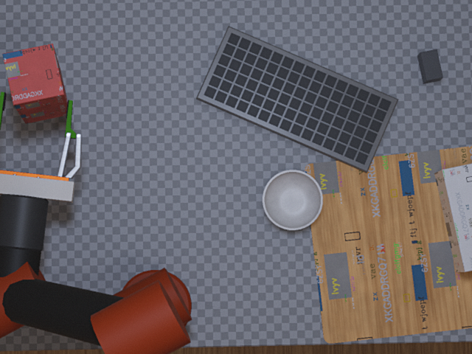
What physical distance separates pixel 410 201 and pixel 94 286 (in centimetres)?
52.7

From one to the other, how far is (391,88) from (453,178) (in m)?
0.187

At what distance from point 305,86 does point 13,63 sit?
1.593 ft

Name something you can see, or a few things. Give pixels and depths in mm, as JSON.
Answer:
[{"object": "box", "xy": [36, 83], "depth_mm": 1470}, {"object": "block", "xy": [430, 66], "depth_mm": 1705}]

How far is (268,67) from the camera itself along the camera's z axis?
1714mm

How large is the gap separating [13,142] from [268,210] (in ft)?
1.403

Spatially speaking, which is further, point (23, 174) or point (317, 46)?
point (317, 46)

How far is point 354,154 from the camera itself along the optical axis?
1.702 meters

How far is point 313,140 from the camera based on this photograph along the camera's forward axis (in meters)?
1.704

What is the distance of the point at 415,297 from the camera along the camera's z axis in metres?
1.699

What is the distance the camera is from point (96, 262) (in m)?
1.705

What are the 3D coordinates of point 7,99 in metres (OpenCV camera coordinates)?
(-0.373, -0.127, 1.728)

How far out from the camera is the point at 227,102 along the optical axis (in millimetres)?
1708

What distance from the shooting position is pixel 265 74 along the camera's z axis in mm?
1712

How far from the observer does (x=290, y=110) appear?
5.602 feet

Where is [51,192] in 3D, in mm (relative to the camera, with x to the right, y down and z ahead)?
(-267, 22, 1539)

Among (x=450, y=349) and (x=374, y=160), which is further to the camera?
(x=450, y=349)

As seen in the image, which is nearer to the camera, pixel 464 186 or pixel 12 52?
pixel 12 52
